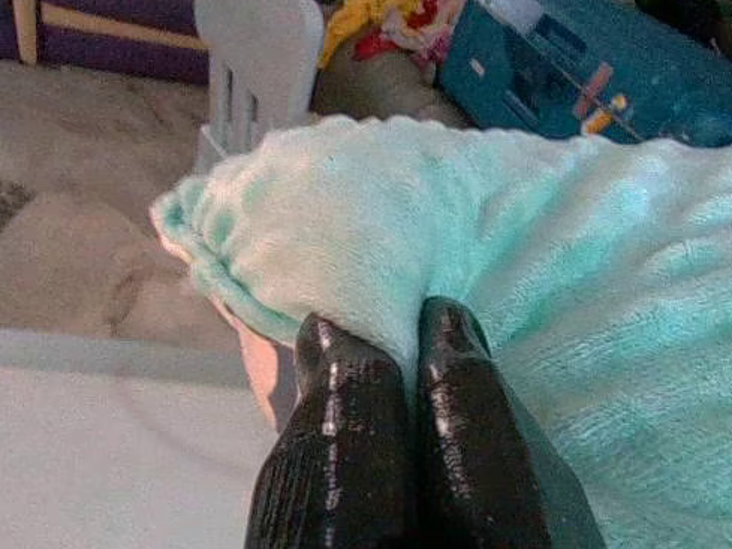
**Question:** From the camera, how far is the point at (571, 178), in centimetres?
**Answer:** It's about 15.5 centimetres away.

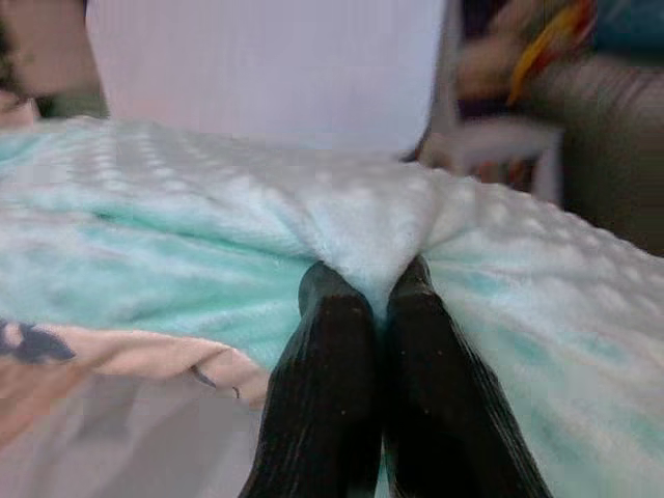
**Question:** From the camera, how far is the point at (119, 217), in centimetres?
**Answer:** It's about 12.0 centimetres away.

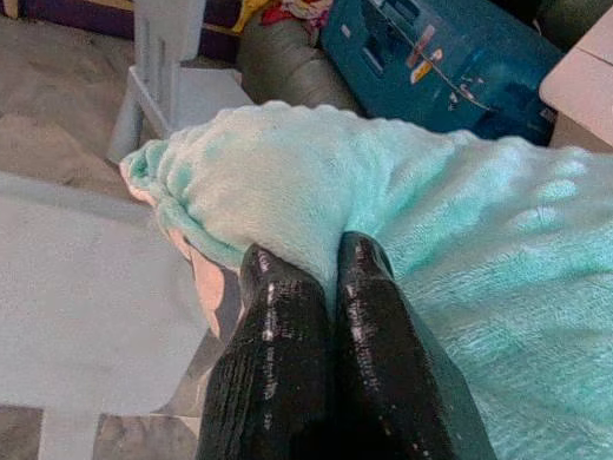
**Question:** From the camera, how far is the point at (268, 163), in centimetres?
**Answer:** It's about 11.3 centimetres away.

